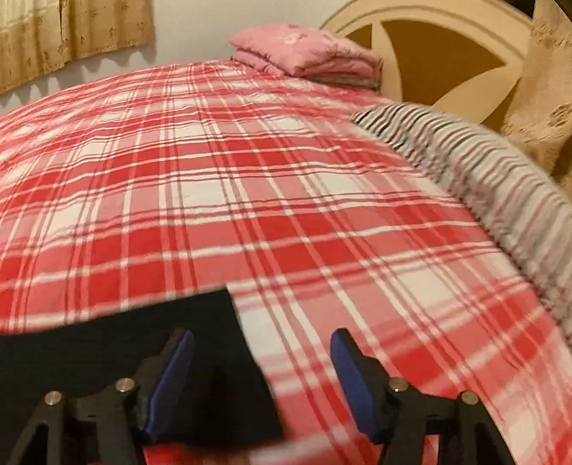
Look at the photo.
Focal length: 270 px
Q1. Going by depth from the camera, is point (339, 192) the nearer one relative to point (100, 335)? (yes/no)
A1. no

Q2. If you stretched a string from point (290, 436) straight to point (63, 146), how long would it be?
A2. Just about 54.6 cm.

Q3. Work out which of point (289, 260) and point (63, 146) is closer to the camera.
A3. Point (289, 260) is nearer the lens.

Q4. Which one's further back, point (422, 89) or point (290, 436)?
A4. Point (422, 89) is the more distant one.

